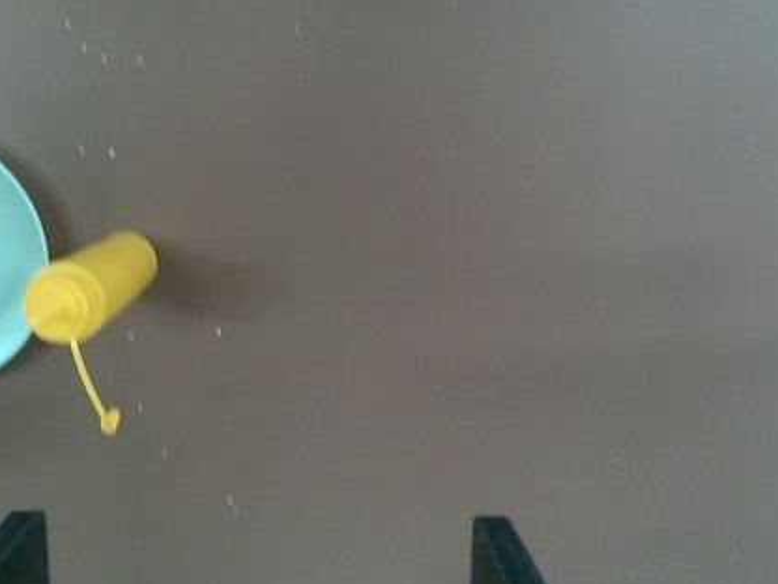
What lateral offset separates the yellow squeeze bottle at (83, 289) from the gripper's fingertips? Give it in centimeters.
12.1 centimeters to the left
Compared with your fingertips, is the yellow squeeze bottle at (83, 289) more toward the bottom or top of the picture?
top
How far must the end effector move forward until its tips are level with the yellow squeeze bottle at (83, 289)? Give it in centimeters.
25.8 centimeters
